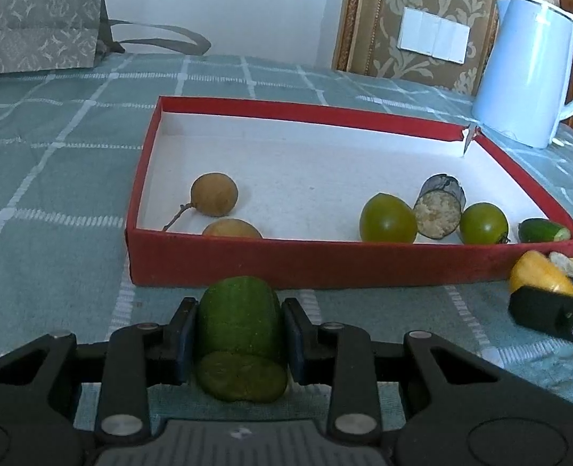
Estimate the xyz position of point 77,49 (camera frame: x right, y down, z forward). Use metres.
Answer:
(-0.268, -0.239, 0.429)

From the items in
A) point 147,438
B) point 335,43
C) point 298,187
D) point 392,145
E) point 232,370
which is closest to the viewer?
point 147,438

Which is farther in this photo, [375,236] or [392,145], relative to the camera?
[392,145]

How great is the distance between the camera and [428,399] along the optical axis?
0.071m

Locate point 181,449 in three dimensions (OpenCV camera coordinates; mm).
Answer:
(-16, 35, 56)

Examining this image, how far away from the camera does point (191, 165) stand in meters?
0.281

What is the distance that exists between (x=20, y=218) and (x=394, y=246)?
0.211 meters

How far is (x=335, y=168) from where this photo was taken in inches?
12.32

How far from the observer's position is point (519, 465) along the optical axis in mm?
49

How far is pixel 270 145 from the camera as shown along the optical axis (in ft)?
1.066

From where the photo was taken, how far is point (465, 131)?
1.247 feet

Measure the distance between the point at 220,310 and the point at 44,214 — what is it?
0.494 feet

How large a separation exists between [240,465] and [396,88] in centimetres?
67.3

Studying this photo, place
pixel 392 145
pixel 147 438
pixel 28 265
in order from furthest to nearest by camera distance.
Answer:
pixel 392 145
pixel 28 265
pixel 147 438

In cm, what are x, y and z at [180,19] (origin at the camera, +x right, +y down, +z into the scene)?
(-20.4, -42.7, 69.6)

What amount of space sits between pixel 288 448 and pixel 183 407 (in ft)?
0.281

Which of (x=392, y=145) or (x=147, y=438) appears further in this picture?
(x=392, y=145)

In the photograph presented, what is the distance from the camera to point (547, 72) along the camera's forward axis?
48.7 centimetres

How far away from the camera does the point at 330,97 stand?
50.4cm

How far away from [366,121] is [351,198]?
0.112 m

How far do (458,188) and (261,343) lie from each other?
19.6 centimetres

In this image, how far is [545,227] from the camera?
247 mm

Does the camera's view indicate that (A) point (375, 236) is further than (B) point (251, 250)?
Yes
